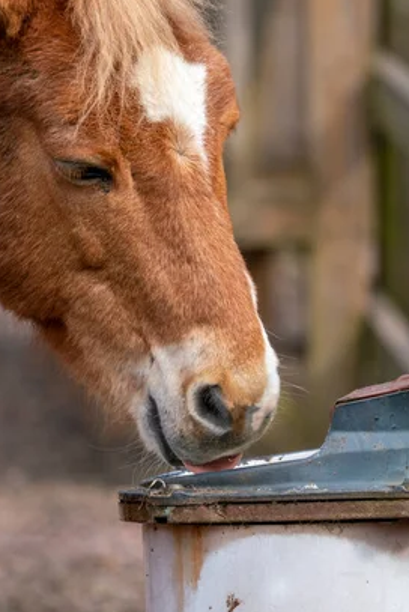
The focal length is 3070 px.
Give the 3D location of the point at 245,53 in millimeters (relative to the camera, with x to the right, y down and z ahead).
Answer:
(211, -1287, 15623)

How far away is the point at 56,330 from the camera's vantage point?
6.60m

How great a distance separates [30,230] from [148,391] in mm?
475

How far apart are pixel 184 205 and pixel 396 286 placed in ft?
21.9

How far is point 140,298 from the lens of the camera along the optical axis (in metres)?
6.00

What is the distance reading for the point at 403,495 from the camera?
5.15 m

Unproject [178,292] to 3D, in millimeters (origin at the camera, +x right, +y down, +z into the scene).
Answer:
(-50, -26, 5863)

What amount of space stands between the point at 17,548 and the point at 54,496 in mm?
1294

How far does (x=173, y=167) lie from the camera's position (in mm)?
5896

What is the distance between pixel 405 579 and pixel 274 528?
0.79 ft

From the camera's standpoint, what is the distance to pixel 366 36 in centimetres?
1177

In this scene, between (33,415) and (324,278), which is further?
(33,415)

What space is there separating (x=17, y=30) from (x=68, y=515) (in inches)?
222

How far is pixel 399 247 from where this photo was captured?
1240 centimetres

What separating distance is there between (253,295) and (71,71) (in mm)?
567

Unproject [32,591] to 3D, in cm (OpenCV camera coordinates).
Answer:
(-55, 91, 973)

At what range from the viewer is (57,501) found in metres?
11.9

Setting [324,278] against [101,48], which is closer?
[101,48]

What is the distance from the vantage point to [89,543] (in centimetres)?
1078

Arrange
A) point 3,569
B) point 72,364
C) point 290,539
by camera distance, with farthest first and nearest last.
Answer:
point 3,569
point 72,364
point 290,539

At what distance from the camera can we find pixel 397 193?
12.2 m

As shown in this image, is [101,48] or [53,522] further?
[53,522]

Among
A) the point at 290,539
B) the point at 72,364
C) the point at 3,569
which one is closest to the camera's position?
the point at 290,539
